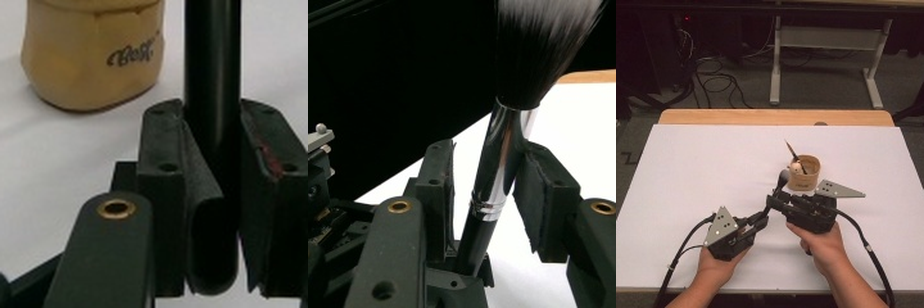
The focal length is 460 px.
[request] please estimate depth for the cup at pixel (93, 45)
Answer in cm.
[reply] About 22.9 cm.
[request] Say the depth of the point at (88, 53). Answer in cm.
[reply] About 23.1 cm.
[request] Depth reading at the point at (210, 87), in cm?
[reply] About 8.1 cm.
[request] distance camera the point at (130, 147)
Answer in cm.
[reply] About 23.2 cm.
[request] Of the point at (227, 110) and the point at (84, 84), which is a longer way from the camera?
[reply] The point at (84, 84).
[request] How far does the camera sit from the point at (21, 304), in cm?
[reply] About 6.6 cm.
